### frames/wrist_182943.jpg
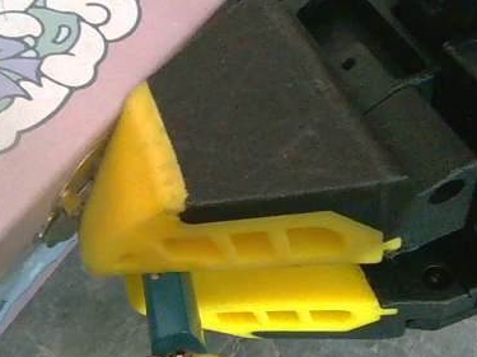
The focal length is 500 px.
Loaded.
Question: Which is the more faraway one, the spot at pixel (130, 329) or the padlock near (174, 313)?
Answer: spot at pixel (130, 329)

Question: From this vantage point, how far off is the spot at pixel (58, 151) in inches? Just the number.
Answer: 3.7

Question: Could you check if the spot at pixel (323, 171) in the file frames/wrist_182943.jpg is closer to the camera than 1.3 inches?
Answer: no

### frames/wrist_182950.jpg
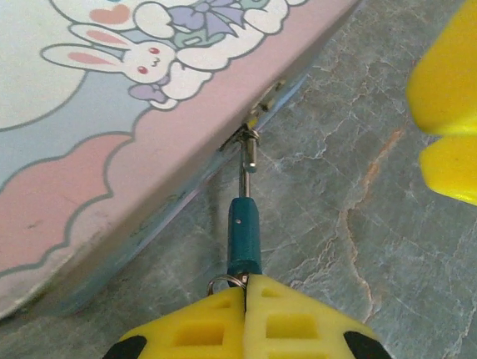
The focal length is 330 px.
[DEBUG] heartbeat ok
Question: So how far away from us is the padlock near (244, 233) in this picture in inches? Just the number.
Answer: 4.1

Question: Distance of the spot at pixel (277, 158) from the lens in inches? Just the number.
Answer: 6.5

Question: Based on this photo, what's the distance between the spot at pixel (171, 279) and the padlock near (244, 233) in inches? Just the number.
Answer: 1.8

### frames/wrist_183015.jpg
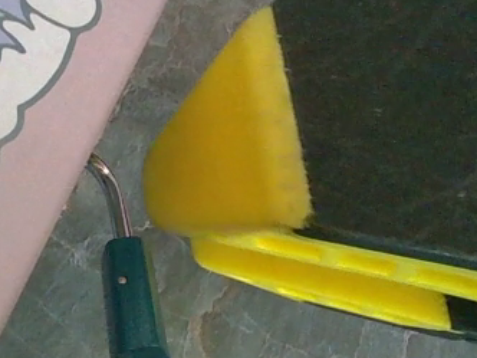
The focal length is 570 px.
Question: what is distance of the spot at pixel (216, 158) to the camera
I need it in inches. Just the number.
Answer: 3.5

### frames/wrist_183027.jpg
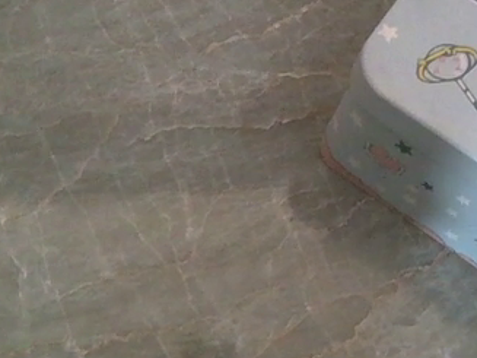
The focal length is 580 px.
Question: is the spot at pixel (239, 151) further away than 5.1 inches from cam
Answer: yes

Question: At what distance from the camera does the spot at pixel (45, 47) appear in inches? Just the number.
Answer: 9.7

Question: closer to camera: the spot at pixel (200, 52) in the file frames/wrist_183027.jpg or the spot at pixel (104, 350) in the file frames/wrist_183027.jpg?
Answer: spot at pixel (104, 350) in the file frames/wrist_183027.jpg

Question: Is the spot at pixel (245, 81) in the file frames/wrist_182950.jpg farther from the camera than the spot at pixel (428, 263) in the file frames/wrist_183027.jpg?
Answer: no

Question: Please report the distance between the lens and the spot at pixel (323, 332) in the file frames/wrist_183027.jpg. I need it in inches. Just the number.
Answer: 8.6

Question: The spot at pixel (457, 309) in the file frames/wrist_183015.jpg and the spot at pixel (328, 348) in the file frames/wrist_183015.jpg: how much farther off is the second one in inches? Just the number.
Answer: 2.4

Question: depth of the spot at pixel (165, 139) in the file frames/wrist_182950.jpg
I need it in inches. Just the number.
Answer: 2.8

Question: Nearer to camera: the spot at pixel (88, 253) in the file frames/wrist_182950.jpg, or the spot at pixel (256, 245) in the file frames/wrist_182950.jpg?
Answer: spot at pixel (88, 253) in the file frames/wrist_182950.jpg

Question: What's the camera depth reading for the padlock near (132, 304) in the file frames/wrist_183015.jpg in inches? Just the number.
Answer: 4.1

